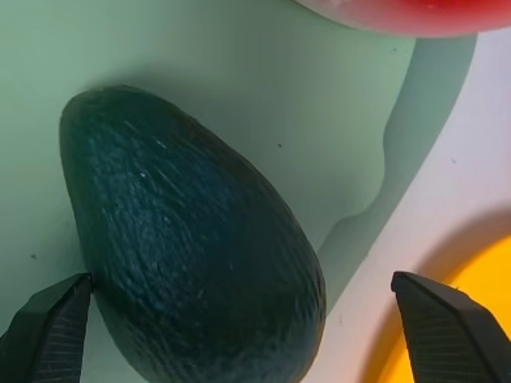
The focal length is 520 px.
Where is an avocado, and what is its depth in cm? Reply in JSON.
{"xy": [203, 266], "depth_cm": 12.2}
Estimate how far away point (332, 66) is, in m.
0.178
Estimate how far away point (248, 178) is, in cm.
13.1
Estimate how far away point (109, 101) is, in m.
0.133
